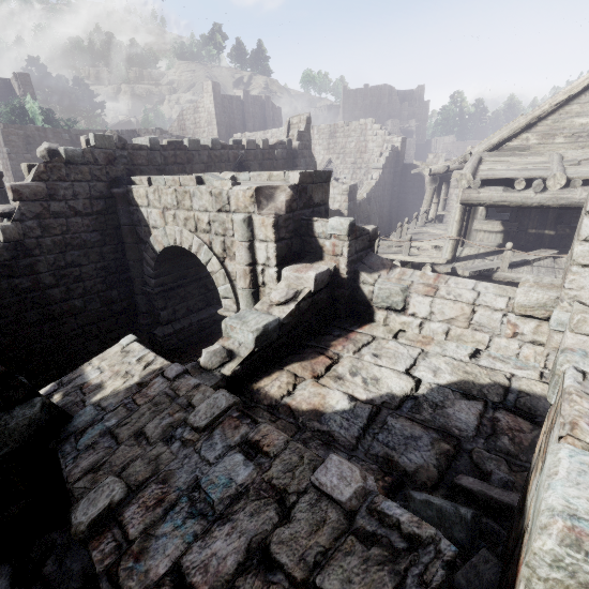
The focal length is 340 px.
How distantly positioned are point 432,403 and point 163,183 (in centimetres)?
737

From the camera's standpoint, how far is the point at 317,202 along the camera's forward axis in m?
7.61

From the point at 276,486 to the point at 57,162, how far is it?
30.7ft

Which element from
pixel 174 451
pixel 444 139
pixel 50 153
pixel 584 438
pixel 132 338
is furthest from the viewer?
pixel 444 139

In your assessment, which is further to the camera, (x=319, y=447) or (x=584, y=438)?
(x=319, y=447)

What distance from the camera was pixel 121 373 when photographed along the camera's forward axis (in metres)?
3.97

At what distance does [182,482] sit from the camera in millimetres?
2212

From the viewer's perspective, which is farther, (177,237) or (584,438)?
(177,237)

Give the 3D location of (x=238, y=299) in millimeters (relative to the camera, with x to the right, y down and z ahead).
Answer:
(-1299, 122, 7824)

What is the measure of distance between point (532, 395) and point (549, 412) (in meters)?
3.53

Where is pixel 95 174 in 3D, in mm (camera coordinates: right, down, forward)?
(-5175, -3117, 8919)

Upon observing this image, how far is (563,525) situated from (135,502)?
7.57 ft

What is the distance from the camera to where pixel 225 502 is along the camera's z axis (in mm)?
1972

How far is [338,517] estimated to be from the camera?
1690mm

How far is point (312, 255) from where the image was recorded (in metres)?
7.31

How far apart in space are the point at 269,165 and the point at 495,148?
27.6 ft

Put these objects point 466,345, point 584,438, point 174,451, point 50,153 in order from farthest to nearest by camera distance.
point 50,153, point 466,345, point 174,451, point 584,438

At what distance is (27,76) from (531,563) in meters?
60.1

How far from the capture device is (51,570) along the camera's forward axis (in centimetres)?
281

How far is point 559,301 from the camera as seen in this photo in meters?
5.06

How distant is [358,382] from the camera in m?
5.24

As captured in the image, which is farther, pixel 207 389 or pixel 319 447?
pixel 319 447

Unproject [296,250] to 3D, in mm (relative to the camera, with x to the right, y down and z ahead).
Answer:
(24, -927, 7303)
